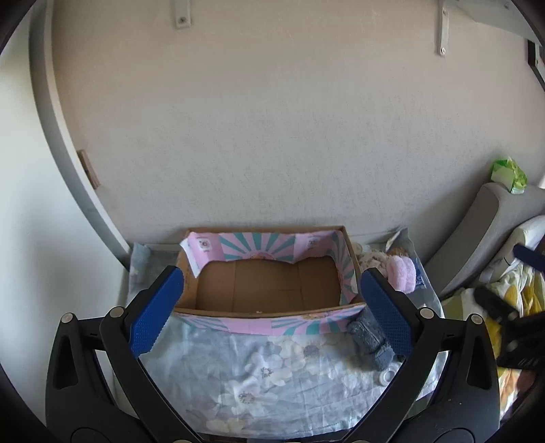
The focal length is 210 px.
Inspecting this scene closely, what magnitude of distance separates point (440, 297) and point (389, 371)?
36.8 centimetres

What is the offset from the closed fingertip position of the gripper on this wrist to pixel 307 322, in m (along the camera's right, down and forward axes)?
(0.058, 0.125, 0.175)

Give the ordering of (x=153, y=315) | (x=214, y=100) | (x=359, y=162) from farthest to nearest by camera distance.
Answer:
(x=359, y=162)
(x=214, y=100)
(x=153, y=315)

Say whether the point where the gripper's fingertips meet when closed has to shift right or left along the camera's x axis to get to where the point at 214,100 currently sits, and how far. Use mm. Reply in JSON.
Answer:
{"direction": "left", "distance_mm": 75}

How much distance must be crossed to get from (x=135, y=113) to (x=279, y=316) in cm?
36.3

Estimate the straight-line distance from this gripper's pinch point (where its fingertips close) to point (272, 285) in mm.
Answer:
308

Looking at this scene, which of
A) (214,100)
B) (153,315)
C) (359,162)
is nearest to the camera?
(153,315)

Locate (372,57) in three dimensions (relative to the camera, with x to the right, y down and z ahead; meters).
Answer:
(0.138, -0.225, 0.192)

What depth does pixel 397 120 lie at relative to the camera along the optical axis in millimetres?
261

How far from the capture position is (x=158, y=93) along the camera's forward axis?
0.704 feet

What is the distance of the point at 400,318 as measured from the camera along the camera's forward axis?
0.065 m

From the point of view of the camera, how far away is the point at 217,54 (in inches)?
7.48

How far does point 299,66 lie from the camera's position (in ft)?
0.688

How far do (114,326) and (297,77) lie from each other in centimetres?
29.6

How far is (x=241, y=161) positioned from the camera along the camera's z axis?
309mm

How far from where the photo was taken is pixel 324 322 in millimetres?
316

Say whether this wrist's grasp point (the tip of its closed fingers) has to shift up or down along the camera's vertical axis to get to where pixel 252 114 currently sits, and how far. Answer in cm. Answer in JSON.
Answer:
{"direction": "up", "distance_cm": 18.2}

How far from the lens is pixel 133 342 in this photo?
5.5cm

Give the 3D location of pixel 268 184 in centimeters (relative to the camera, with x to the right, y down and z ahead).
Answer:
(-0.5, -6.3, 34.5)

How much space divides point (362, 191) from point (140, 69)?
1.380ft

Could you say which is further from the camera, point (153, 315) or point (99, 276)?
point (99, 276)

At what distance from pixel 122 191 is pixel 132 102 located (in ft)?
0.581

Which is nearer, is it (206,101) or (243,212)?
(206,101)

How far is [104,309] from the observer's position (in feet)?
1.046

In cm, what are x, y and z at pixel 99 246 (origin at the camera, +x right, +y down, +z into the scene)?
(-36.8, 5.1, 33.7)

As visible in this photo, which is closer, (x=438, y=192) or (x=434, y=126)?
(x=434, y=126)

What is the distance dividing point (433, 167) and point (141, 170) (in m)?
0.555
